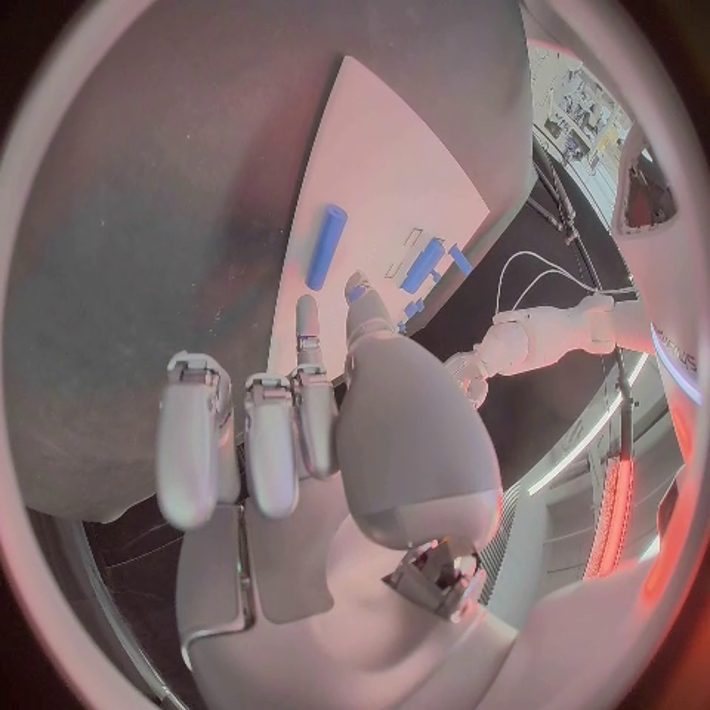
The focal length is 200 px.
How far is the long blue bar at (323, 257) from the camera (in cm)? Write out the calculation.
True size ≈ 5.1 cm
Opposite edges: (314, 290), (337, 206)
Size in pixels = √((337 − 314)² + (290 − 206)²) = 87 px
Depth = focal length × true size / size in pixels = 200 × 5.1 / 87 = 11.7 cm
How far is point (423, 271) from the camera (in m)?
0.217
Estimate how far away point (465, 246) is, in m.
0.360
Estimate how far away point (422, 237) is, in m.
0.188
